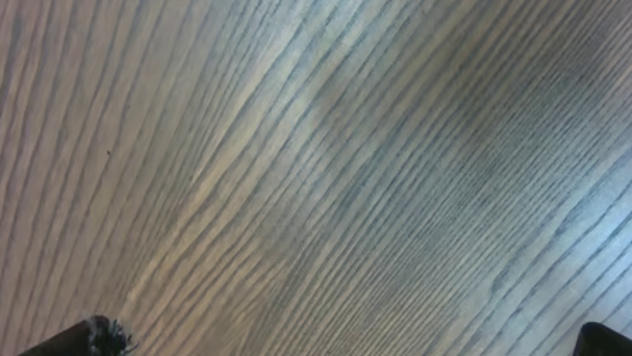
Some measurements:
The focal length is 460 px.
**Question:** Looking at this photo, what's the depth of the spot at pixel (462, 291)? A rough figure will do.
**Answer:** 25 cm

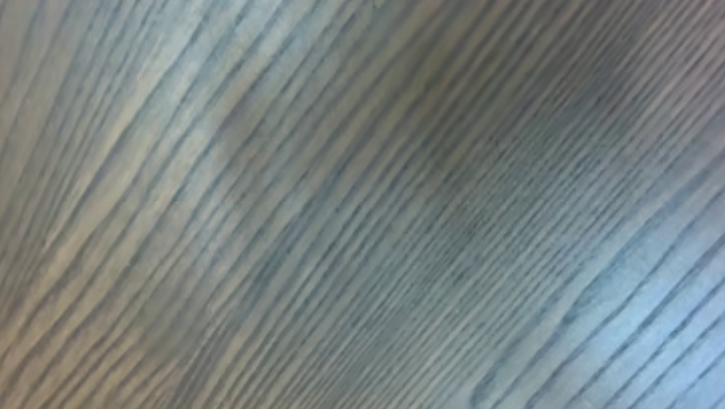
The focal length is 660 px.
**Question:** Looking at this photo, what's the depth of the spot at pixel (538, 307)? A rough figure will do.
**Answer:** 25 cm

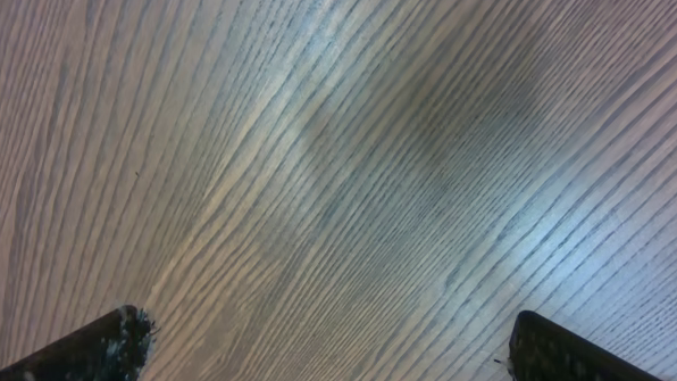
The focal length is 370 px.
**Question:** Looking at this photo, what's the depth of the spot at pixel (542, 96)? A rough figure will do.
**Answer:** 21 cm

